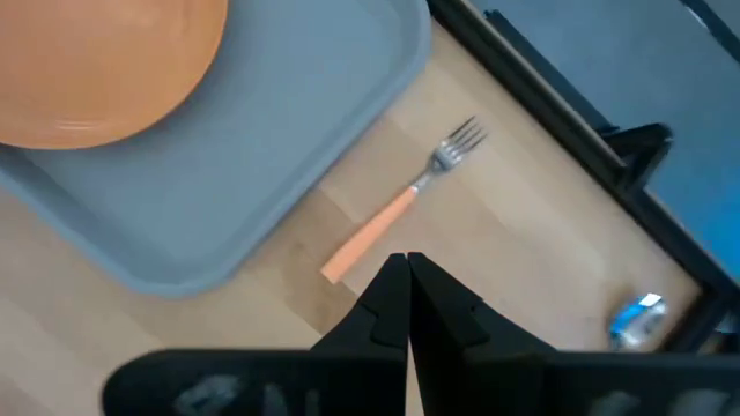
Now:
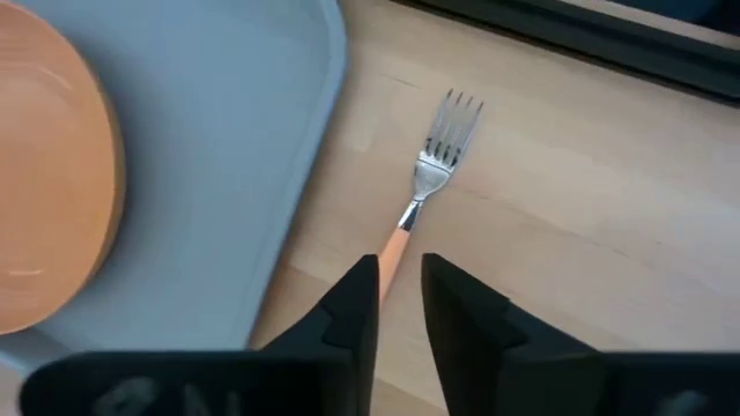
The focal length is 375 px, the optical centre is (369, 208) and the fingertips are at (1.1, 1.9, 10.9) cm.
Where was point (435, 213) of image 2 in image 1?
[435, 188]
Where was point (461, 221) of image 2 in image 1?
[450, 199]
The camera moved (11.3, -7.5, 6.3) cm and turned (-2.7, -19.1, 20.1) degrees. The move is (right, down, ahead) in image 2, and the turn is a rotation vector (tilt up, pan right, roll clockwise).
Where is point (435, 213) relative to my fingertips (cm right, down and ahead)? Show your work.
In image 1: (435, 188)
Lens distortion: small
Without the rotation = (435, 188) rotated by (2.7, 19.1, -20.1) degrees = (559, 119)
Disparity in x = 559 - 435 = 124 px
Pixels from centre = 559 - 369 = 190 px
Depth = (focal length * move right - pixels from centre * move ahead) / disparity = (375 * 11.3 - 190 * 6.3) / 124 = (4237.5 - 1197) / 124 = 3040.5 / 124 = 24.5 cm
Right of the camera = (x - centre x) * depth / focal length = (435 - 369) * 24.5 / 375 = 4.3 cm
Down from the camera = (y - centre y) * depth / focal length = (213 - 208) * 24.5 / 375 = 0.3 cm
From the fingertips = (right, down, depth) - fingertips = (4.3, 0.3, 24.5) - (1.1, 1.9, 10.9) = (3.2, -1.6, 13.6) cm
Would the fingertips close on that exact spot? no
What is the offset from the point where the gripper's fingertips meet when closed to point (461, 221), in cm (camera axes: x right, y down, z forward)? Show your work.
In image 1: (450, 199)
Lens distortion: small
Without the rotation = (450, 199) rotated by (2.7, 19.1, -20.1) degrees = (582, 124)
Disparity in x = 582 - 461 = 121 px
Pixels from centre = 582 - 369 = 213 px
Depth = (focal length * move right - pixels from centre * move ahead) / disparity = (375 * 11.3 - 213 * 6.3) / 121 = (4237.5 - 1341.9) / 121 = 2895.6 / 121 = 23.9 cm
Right of the camera = (x - centre x) * depth / focal length = (461 - 369) * 23.9 / 375 = 5.9 cm
Down from the camera = (y - centre y) * depth / focal length = (221 - 208) * 23.9 / 375 = 0.8 cm
From the fingertips = (right, down, depth) - fingertips = (5.9, 0.8, 23.9) - (1.1, 1.9, 10.9) = (4.8, -1.1, 13.0) cm
Would the fingertips close on that exact spot? no
